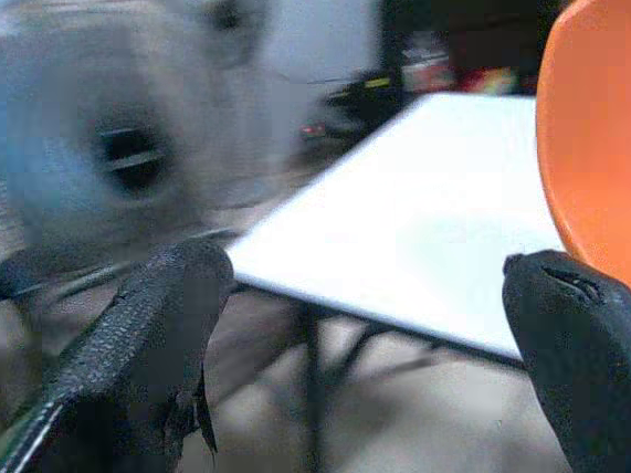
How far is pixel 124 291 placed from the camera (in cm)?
7.3

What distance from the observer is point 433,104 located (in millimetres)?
836

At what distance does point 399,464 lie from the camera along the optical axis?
0.879 metres

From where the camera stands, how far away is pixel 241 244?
445 mm

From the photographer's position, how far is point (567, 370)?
74mm

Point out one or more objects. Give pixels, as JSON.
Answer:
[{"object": "round grey fan", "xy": [104, 148]}]

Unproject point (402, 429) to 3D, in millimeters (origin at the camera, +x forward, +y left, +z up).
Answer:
(943, -182, -403)

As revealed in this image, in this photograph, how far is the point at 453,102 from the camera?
0.840 meters

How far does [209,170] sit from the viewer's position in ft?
2.779

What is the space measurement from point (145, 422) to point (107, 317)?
1.6 cm

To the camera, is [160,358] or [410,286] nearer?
[160,358]

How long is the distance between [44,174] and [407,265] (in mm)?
558

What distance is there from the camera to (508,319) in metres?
0.097

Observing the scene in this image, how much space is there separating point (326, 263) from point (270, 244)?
2.68 inches

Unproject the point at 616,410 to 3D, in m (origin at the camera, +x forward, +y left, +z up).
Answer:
(0.063, -0.042, -0.024)

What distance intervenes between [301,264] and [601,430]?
0.344m

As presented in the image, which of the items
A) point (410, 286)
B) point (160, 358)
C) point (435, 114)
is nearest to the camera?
point (160, 358)

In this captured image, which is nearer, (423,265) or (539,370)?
(539,370)
